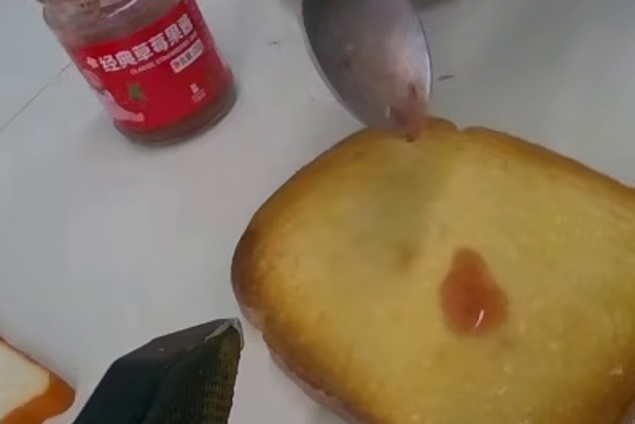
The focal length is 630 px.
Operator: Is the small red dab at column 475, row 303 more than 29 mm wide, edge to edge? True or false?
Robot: False.
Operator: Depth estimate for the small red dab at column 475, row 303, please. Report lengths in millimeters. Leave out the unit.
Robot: 167
